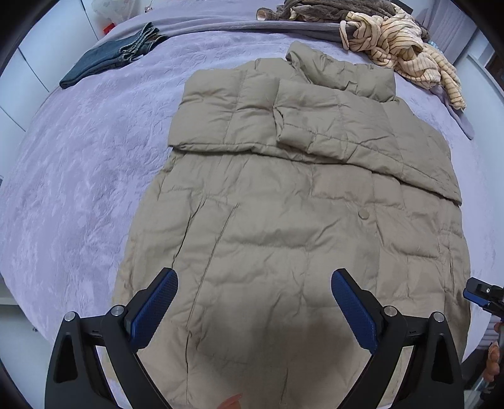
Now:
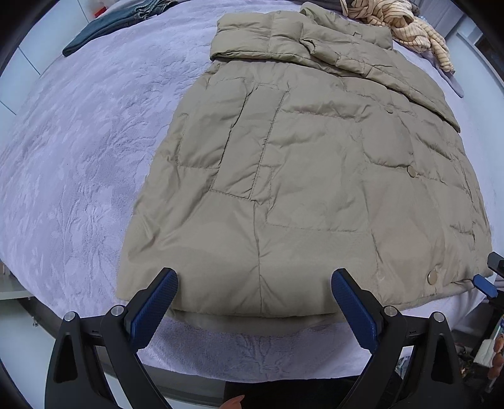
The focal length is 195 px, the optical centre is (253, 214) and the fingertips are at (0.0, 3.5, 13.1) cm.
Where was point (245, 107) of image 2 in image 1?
[188, 234]
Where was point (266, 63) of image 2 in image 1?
[222, 158]
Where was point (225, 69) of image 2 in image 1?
[179, 167]
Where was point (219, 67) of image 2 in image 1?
[174, 163]
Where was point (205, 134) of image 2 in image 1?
[151, 265]
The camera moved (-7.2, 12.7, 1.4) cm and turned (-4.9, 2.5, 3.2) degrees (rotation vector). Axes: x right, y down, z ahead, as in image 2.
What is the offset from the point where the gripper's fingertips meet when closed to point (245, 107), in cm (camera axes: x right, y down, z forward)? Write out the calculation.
In image 1: (188, 234)
Lens distortion: too large to triangulate
Depth by eye ≈ 19.1 cm
Right of the camera ≈ -0.8 cm
Down from the camera ≈ -11.9 cm
From the fingertips = (right, down, depth) − fingertips = (-0.8, -11.9, 19.1) − (0.0, 3.5, 13.1) = (-0.8, -15.4, 6.0) cm
Would closing now pinch that exact spot? no
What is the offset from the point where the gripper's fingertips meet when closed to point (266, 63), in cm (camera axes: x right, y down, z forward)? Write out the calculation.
In image 1: (222, 158)
Lens distortion: too large to triangulate
Depth by eye ≈ 21.2 cm
Right of the camera ≈ 1.8 cm
Down from the camera ≈ -21.3 cm
From the fingertips = (right, down, depth) − fingertips = (1.8, -21.3, 21.2) − (0.0, 3.5, 13.1) = (1.8, -24.8, 8.1) cm
Would closing now pinch that exact spot? no
